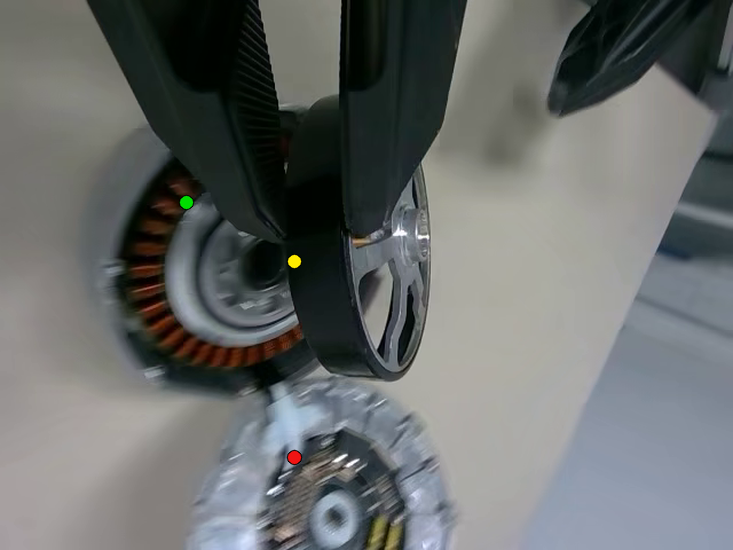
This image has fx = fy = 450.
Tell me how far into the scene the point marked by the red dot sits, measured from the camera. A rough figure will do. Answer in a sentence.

The camera sees the point marked by the red dot at a depth of 149 mm.

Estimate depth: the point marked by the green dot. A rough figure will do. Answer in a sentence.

The distance from the camera to the point marked by the green dot is 118 mm.

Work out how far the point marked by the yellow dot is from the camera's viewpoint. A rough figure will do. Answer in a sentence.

In camera coordinates, the point marked by the yellow dot has a depth of 92 mm.

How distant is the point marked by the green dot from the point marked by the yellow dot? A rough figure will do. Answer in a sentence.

The real-world distance between the point marked by the yellow dot and the point marked by the green dot is approximately 45 mm.

